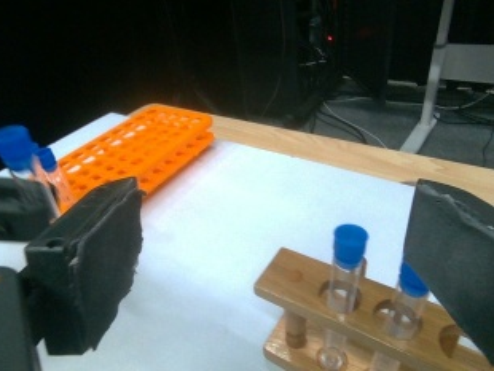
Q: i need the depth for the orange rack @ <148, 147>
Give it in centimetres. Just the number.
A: 43.8
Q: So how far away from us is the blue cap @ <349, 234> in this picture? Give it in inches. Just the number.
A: 6.7
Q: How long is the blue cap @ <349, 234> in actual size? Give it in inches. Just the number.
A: 0.8
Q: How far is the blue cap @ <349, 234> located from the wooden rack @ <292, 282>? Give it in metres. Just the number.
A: 0.049
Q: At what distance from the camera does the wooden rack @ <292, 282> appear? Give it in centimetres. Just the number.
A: 19.8
